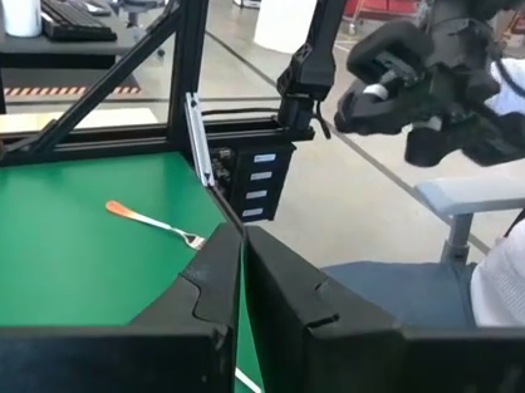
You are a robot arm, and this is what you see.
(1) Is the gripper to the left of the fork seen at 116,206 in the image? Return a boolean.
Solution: false
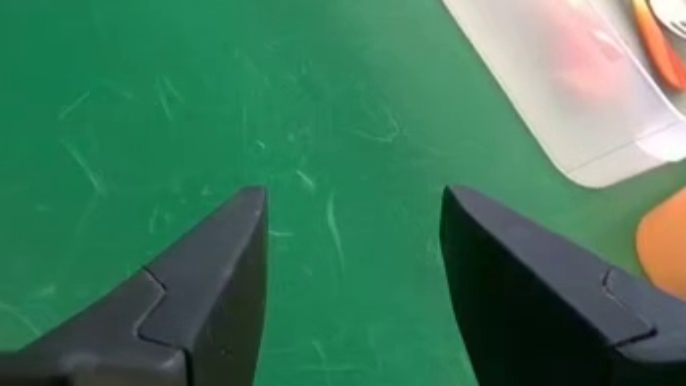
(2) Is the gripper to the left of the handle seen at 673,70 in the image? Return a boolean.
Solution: true
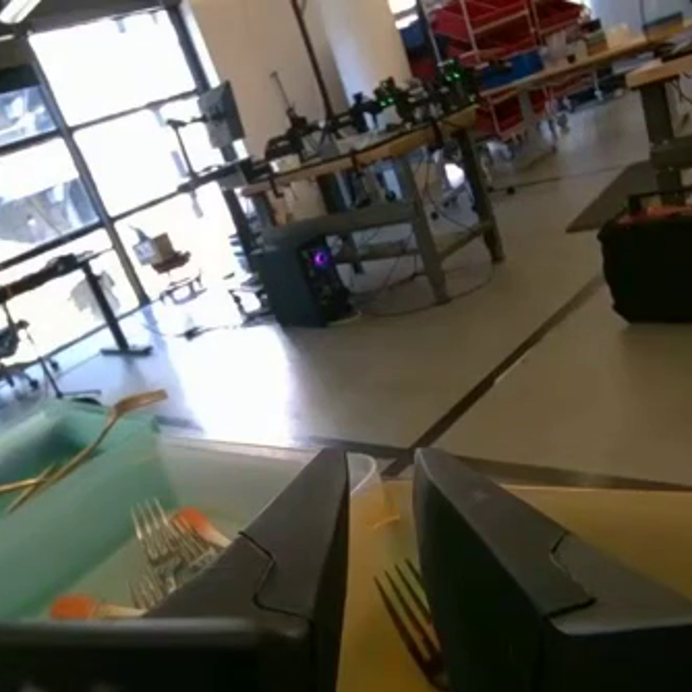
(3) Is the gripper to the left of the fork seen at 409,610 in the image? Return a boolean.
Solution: true
